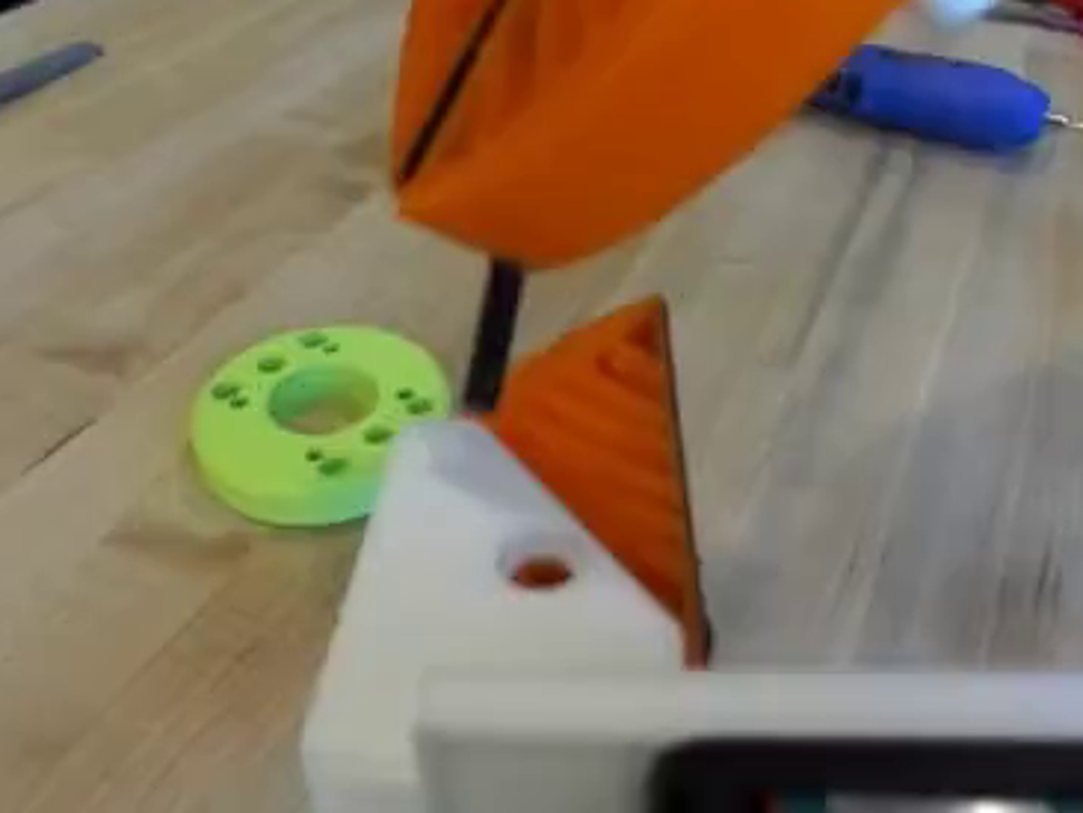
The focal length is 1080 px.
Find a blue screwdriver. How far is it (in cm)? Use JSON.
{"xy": [939, 99], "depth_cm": 59.4}
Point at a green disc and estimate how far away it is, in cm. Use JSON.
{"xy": [318, 415], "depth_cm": 39.7}
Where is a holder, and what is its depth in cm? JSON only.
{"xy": [252, 453], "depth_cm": 35.8}
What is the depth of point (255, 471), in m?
0.35
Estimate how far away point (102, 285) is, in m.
0.46
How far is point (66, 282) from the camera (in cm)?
45.5
